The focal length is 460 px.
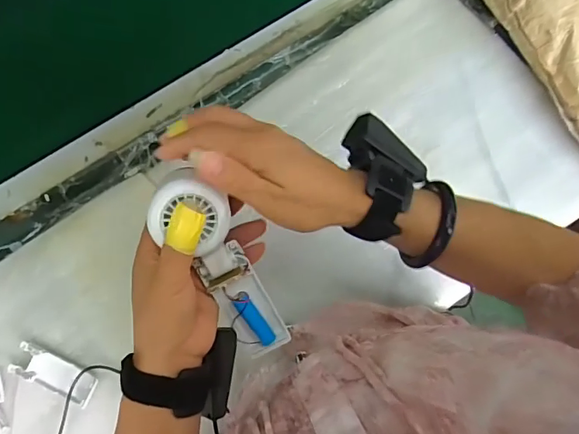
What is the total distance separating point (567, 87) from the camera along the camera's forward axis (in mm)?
578

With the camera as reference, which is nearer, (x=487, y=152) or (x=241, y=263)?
(x=241, y=263)

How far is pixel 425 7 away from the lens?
0.635 metres

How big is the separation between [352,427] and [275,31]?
0.528 metres

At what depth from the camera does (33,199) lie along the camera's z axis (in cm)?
59.0

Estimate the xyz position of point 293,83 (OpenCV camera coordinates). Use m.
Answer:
(0.005, -0.181, 0.618)

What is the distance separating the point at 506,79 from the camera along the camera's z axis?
603 millimetres

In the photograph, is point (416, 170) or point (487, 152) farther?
point (487, 152)

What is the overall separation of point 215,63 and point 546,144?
450 mm

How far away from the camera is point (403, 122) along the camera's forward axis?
605 millimetres

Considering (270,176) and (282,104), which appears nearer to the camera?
(270,176)

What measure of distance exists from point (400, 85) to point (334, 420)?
46.6cm

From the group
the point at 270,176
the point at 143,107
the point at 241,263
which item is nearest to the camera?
the point at 270,176

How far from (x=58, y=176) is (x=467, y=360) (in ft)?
1.766

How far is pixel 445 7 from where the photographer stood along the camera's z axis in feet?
2.083

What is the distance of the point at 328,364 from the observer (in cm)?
32.7

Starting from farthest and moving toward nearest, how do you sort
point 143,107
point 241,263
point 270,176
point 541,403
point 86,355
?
point 143,107, point 86,355, point 241,263, point 270,176, point 541,403

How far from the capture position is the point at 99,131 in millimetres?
611

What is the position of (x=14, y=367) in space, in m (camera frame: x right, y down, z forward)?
(-0.329, 0.180, 0.541)

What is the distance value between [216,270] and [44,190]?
0.365 meters

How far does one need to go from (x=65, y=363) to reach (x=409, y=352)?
0.446 meters

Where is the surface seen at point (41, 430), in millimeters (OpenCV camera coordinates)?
(-297, 256, 544)

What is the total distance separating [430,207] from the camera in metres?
0.337
